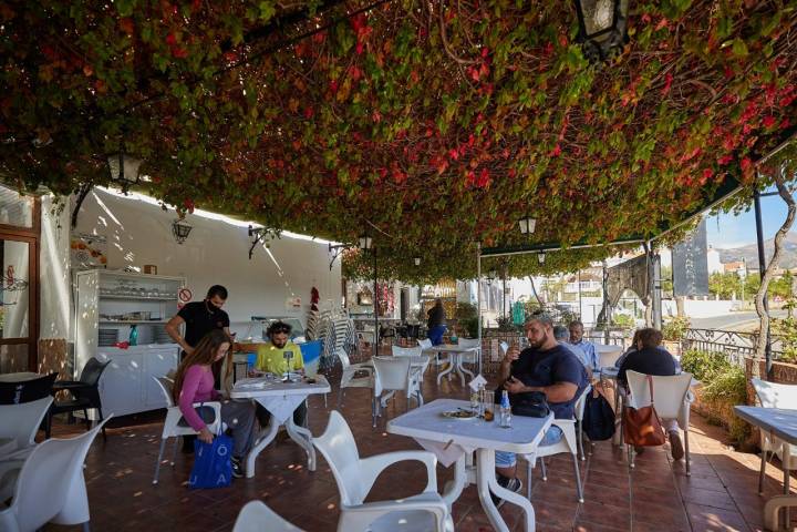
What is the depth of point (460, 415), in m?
2.80
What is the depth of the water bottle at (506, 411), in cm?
262.0
